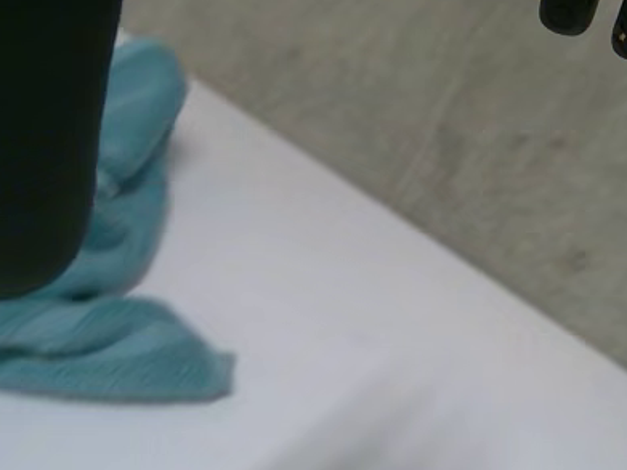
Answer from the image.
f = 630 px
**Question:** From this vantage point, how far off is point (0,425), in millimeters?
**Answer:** 382 millimeters.

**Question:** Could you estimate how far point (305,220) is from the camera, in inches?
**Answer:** Point (305,220) sits about 26.1 inches away.

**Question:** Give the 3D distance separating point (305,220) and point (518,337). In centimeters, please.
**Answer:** It comes to 24.6 centimeters.

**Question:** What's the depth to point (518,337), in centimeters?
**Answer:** 61.8 centimeters or so.

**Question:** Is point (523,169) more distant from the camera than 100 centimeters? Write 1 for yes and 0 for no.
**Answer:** 0

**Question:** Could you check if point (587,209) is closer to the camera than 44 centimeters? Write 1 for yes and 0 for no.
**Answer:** 0

